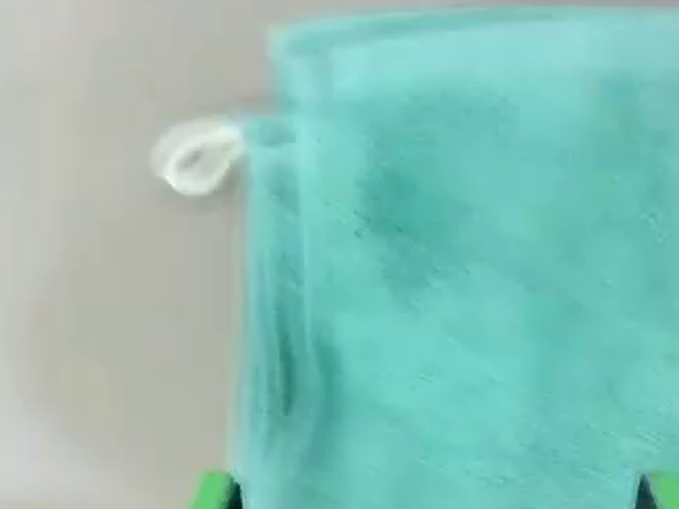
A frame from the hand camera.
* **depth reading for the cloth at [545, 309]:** 206 mm.
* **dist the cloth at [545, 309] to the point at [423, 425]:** 53 mm.
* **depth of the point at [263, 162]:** 241 mm.
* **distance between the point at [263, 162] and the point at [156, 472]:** 142 mm.
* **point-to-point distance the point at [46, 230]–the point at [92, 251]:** 27 mm.
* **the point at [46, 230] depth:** 298 mm.
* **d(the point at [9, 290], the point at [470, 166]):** 215 mm.
